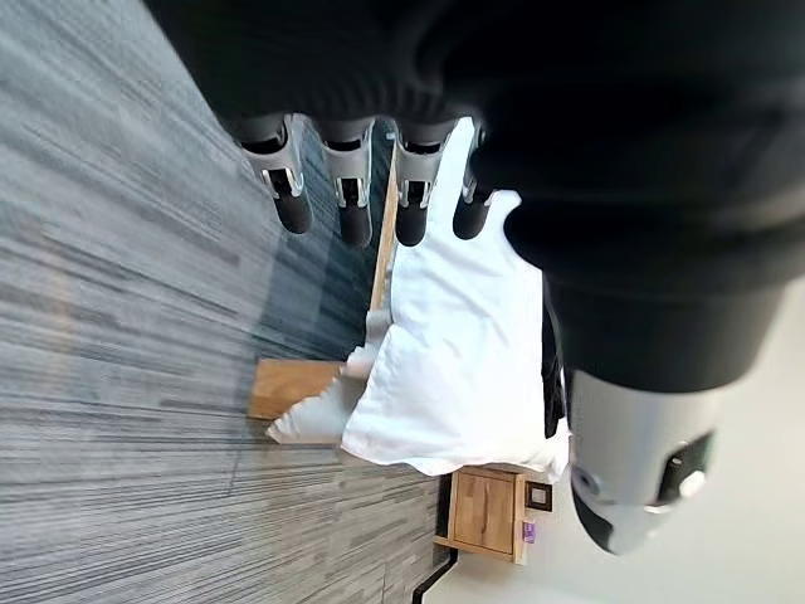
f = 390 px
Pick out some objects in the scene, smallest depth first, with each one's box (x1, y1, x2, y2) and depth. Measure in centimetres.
- white pillow: [342, 120, 569, 481], 64.8 cm
- wooden bed frame: [248, 148, 397, 420], 79.7 cm
- wooden nightstand: [434, 467, 526, 564], 168.3 cm

